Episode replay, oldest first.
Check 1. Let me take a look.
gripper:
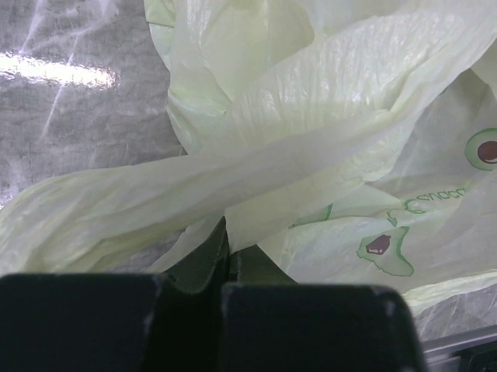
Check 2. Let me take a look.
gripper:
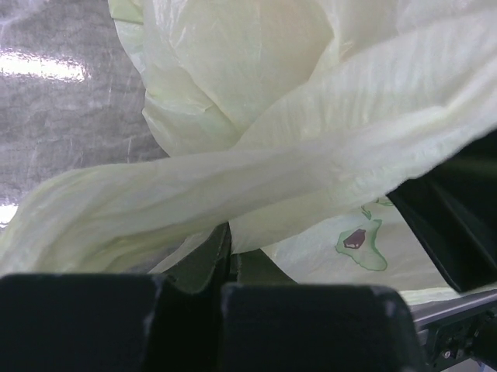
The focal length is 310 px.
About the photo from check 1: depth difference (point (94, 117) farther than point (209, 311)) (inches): 4.7
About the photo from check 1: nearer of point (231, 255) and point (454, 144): point (231, 255)
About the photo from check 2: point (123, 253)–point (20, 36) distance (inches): 5.1
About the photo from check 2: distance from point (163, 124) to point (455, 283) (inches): 7.1
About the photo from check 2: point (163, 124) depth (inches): 7.4
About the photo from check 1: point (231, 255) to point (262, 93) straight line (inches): 3.6
